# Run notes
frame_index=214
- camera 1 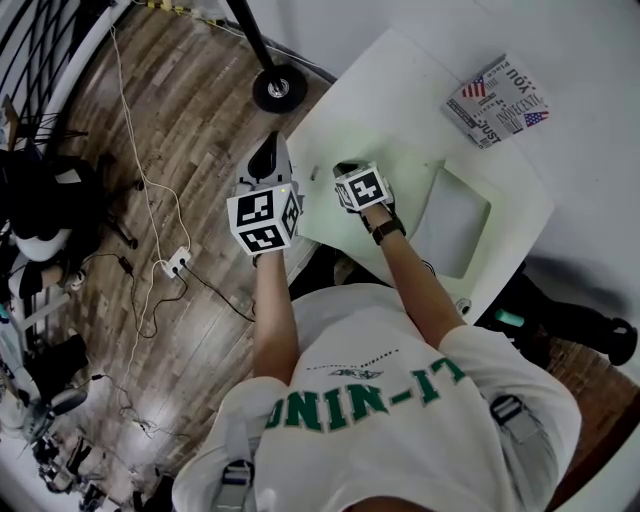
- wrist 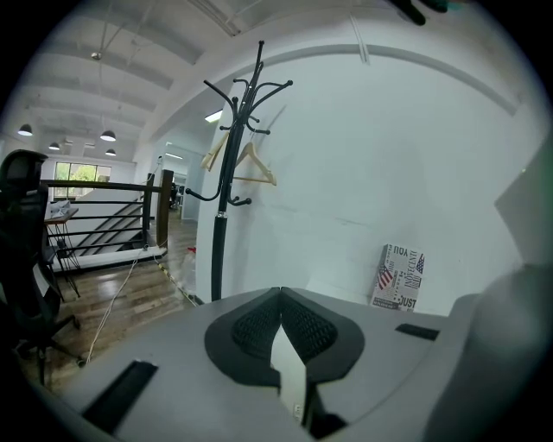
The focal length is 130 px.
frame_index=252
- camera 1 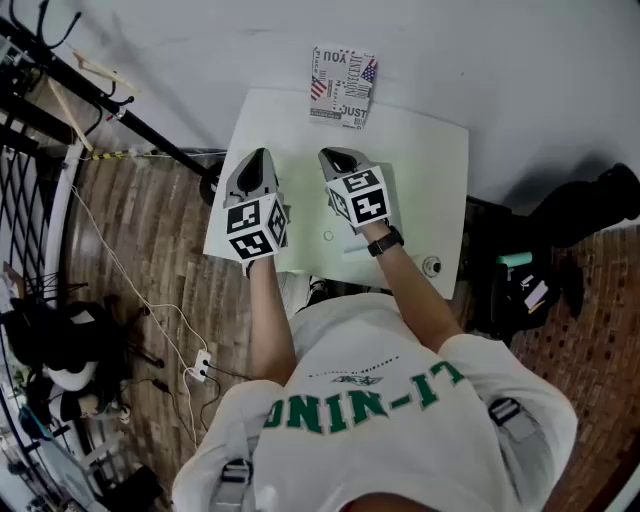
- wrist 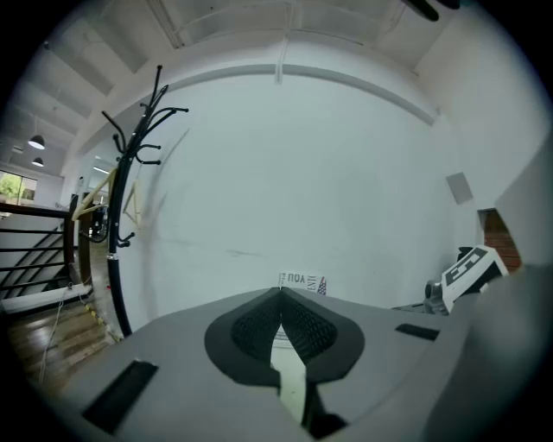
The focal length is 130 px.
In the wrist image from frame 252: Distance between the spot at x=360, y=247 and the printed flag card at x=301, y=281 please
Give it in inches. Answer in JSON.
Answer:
{"value_in": 10.9}
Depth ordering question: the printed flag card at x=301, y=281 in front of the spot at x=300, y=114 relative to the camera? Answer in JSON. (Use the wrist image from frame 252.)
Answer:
{"value": true}
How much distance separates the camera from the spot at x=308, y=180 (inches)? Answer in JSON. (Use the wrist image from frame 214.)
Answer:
{"value_in": 21.8}
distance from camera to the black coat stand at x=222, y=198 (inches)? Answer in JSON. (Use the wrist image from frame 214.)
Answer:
{"value_in": 18.2}
